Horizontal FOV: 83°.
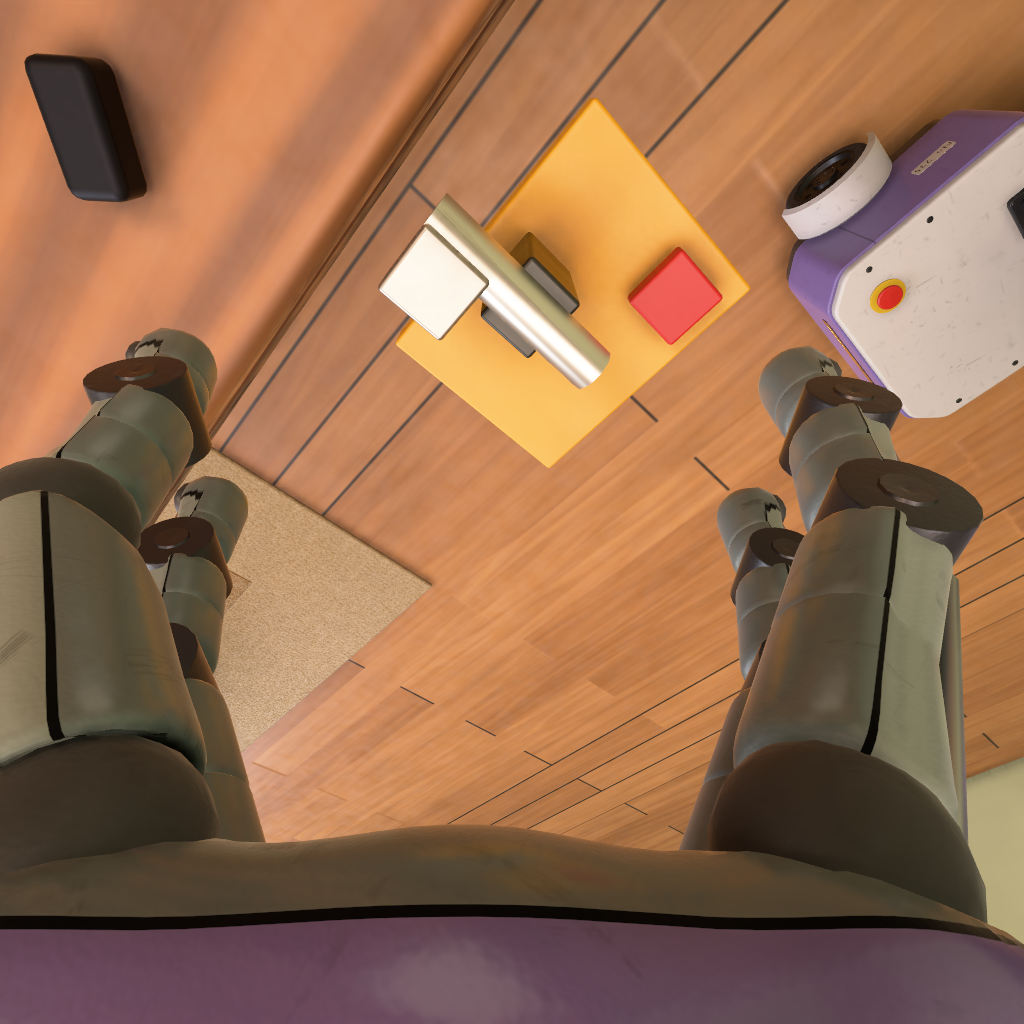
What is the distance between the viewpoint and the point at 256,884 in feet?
0.11

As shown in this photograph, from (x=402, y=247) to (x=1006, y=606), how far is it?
5.797 feet

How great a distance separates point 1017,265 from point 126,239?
3.438 feet

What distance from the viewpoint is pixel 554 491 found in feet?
4.33

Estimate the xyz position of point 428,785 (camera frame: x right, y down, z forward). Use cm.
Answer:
(-30.4, 99.7, 208.9)

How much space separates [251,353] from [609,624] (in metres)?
1.37

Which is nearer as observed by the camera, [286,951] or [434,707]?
[286,951]

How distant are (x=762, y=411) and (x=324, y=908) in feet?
4.29

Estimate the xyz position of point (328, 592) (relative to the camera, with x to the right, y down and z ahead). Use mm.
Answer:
(-479, 210, 1496)

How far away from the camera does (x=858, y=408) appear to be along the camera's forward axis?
97 millimetres

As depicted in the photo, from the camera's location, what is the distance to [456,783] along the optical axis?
2.08 meters

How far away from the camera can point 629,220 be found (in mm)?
278

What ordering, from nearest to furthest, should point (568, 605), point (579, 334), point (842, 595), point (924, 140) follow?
point (842, 595) < point (579, 334) < point (924, 140) < point (568, 605)

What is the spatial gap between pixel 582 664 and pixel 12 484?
1698mm

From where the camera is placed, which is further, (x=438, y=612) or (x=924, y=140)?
(x=438, y=612)

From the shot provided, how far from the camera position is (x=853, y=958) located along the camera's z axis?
3.1 centimetres

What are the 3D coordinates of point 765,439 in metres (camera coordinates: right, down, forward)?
(0.549, -0.157, 1.240)

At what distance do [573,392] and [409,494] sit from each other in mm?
1032

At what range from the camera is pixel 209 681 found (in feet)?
0.33

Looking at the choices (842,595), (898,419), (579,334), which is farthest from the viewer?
(898,419)

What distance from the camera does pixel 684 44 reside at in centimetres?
84.8

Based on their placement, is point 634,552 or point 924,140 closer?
point 924,140

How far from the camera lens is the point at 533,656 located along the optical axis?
1664mm
